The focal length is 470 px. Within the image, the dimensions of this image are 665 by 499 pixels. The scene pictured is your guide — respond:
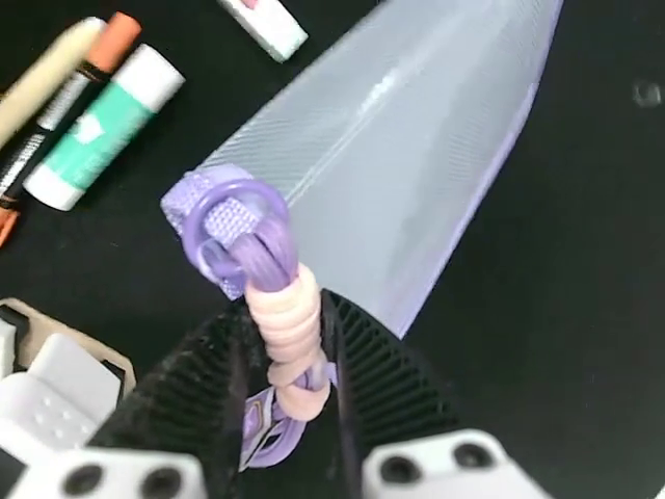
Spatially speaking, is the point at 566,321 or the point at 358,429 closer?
the point at 358,429

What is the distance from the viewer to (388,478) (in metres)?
0.075

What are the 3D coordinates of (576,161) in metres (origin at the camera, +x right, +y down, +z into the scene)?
(0.157, -0.052, 0.297)

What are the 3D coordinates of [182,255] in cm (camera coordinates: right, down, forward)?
(-7.5, 0.6, 24.6)

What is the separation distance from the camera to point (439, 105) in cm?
26.3

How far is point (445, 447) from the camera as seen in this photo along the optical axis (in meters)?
0.078

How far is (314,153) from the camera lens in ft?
0.816

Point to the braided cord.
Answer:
(292,331)

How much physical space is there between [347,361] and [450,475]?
3.8 centimetres

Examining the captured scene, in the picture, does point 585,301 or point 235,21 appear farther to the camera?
point 585,301

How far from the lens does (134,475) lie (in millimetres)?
70

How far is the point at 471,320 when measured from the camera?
30.6 cm

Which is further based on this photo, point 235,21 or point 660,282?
point 660,282

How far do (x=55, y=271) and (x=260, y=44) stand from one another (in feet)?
0.493

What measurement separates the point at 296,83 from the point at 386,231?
0.309ft

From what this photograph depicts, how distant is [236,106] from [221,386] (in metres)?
0.171

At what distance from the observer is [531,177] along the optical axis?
0.291m

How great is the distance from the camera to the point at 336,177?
25.3cm
